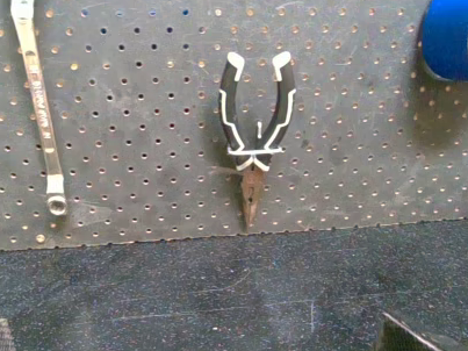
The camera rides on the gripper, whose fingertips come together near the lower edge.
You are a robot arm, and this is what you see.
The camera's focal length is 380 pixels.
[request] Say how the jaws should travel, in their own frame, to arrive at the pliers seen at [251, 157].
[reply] Right: 41 mm, down: 37 mm, forward: 236 mm
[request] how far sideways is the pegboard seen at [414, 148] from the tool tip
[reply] Right: 207 mm
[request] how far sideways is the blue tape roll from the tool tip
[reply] Right: 202 mm
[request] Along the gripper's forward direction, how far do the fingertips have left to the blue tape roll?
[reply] 263 mm
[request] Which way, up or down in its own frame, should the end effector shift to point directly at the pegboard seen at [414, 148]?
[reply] Down
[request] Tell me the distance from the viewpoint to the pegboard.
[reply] 370 mm
